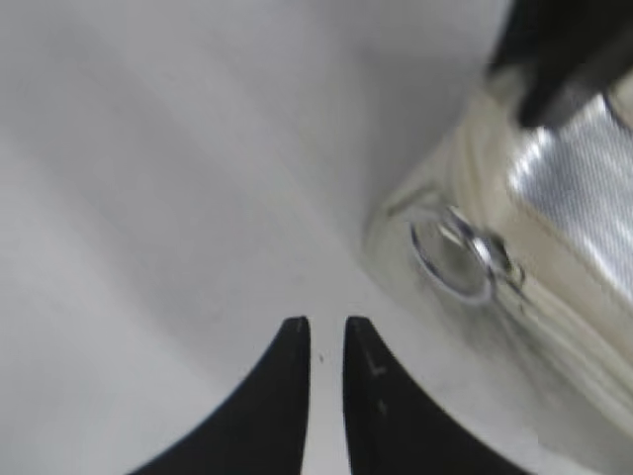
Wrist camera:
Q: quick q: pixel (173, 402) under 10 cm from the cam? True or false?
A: False.
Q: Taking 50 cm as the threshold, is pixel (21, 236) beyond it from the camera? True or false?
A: False.
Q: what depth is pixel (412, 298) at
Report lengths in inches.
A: It's about 10.3 in away.
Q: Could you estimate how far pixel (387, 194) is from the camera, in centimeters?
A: That's 27.1 cm.
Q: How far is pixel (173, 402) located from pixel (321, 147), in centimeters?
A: About 15.2 cm apart.
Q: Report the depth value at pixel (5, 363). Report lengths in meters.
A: Pixel (5, 363) sits about 0.234 m away.
